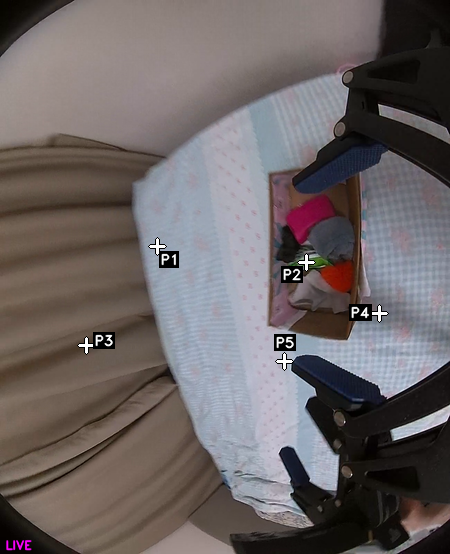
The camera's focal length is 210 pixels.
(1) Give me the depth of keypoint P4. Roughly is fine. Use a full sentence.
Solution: The range from the camera to keypoint P4 is 38 cm.
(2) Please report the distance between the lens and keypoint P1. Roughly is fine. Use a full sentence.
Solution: The z-distance from the camera to keypoint P1 is 68 cm.
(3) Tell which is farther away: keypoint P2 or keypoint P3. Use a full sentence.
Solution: Comparing keypoint P2 with keypoint P3, the object at greater depth is keypoint P3.
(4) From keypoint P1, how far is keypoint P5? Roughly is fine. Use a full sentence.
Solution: In the real scene, keypoint P1 and keypoint P5 are separated by 54 cm, point to point.
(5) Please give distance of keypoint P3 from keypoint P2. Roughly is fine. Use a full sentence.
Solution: Keypoint P3 and keypoint P2 are 80 cm apart.
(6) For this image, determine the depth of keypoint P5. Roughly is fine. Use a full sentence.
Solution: From the viewpoint of this photo, keypoint P5 is 54 cm away.
